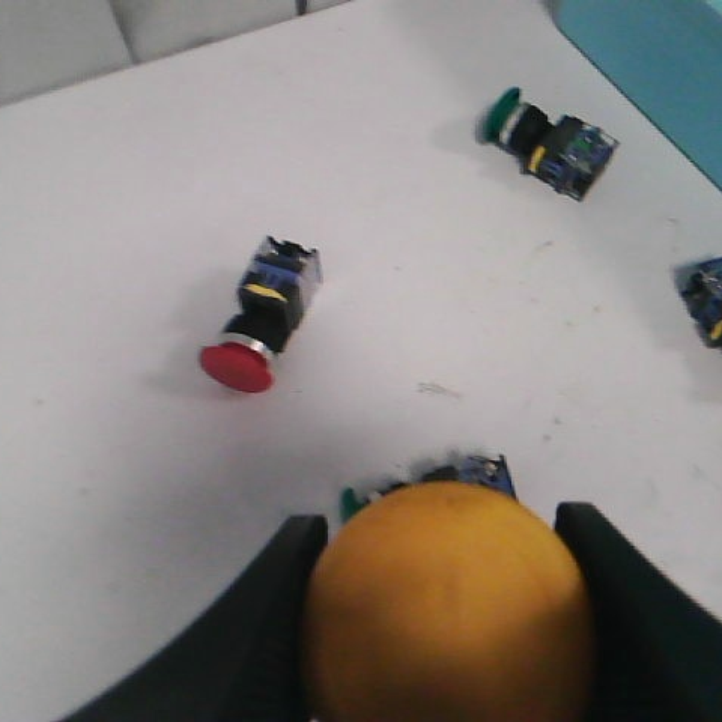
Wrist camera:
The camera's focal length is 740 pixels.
**On which side should I place a label so it sits over the red button at 233,364, right or left?**
left

**Which side edge of the frame is the red button at 233,364 closest to: right or left?**
left

